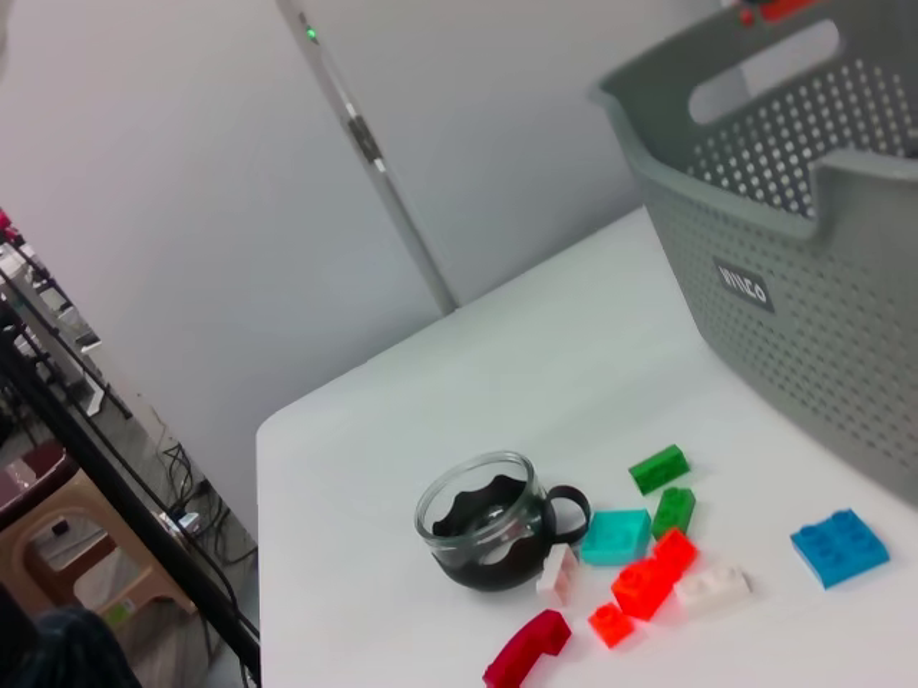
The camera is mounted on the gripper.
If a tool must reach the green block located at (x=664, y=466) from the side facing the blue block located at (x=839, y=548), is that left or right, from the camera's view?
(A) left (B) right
B
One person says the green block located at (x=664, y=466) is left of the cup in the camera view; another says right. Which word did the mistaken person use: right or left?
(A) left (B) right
A
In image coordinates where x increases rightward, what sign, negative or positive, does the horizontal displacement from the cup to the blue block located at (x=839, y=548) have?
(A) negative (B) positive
B
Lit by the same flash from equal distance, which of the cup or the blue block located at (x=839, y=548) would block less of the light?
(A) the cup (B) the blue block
B
